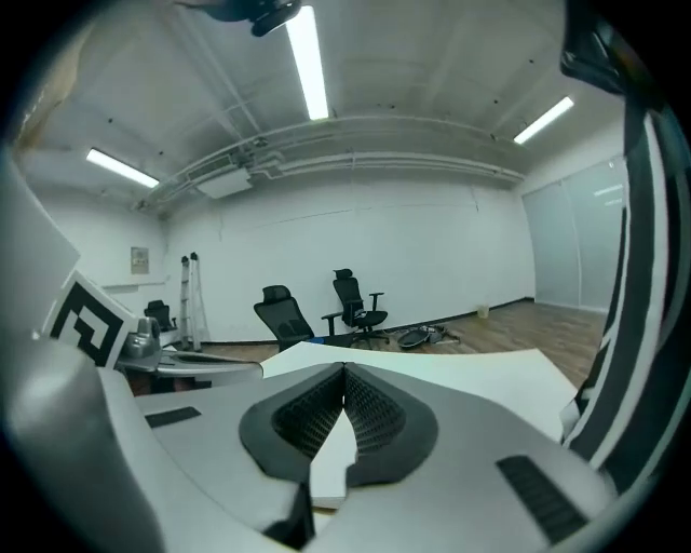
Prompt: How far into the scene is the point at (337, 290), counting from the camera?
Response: 7.5 feet

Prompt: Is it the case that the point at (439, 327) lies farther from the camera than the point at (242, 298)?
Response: Nope

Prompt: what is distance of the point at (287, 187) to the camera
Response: 8.2 feet

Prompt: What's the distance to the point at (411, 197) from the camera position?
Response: 8.4 feet

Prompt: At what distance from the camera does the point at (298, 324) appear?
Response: 5.4 feet

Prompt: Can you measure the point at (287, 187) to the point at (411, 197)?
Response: 7.1 feet

